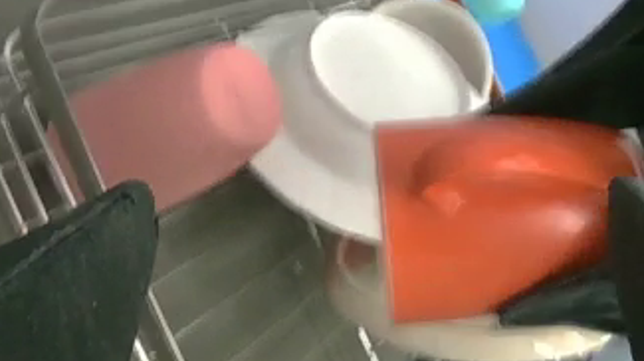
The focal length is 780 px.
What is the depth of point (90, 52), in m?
0.472
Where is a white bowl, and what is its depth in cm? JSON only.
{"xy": [351, 72], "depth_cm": 49.3}
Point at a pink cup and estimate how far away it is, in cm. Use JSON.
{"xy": [185, 118], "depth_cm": 35.0}
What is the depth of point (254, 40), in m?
0.519
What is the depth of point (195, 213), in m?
0.490
